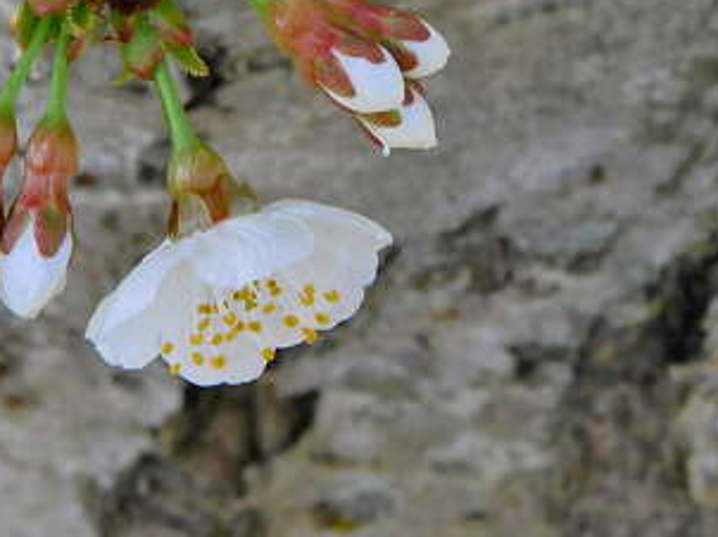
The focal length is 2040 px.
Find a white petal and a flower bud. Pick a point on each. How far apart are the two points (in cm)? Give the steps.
White petal: pixel (136, 310), depth ≈ 17.6 cm
Flower bud: pixel (39, 224), depth ≈ 17.8 cm
Offset in the image plane ≈ 1.1 cm
Depth offset = 17.8 − 17.6 = 0.2 cm
Total distance = √(offset in the image plane² + depth offset²) = √(1.1² + 0.2²) = 1.1 cm
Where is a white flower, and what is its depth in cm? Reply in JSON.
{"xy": [241, 291], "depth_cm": 20.1}
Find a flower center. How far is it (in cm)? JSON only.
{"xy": [255, 321], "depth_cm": 19.9}
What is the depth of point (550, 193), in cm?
24.1
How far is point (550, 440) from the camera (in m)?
0.259
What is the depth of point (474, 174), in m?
0.239
